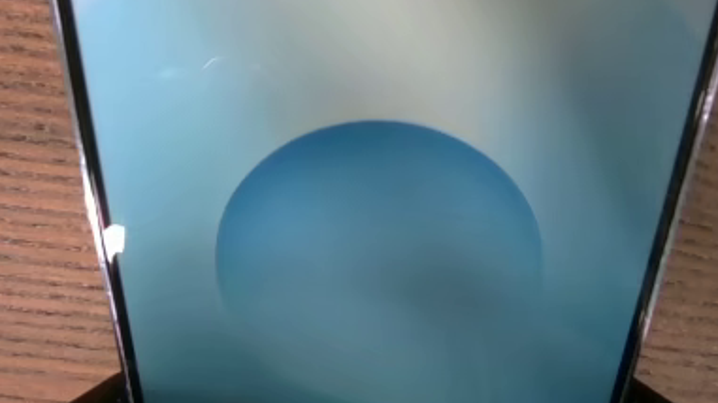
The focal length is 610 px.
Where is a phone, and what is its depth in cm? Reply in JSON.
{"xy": [394, 44], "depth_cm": 6.3}
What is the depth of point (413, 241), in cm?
7.3
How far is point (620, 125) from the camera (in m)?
0.067
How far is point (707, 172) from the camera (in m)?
0.080
